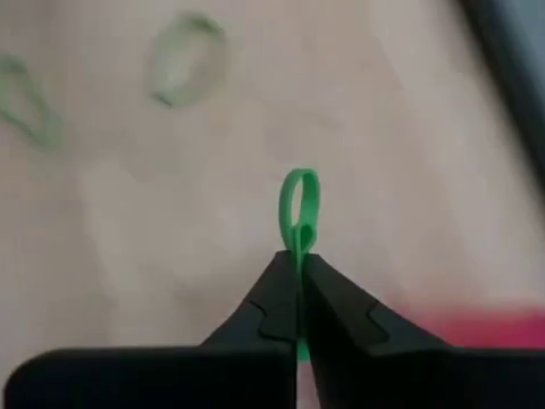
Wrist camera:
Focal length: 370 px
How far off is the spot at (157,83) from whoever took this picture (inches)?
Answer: 10.5
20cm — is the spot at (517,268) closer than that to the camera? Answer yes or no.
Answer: No
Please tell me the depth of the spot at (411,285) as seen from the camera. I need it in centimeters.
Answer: 24.4
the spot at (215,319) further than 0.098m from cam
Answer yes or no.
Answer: Yes
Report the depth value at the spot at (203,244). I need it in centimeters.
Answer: 24.5
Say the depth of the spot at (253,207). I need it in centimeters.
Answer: 25.1
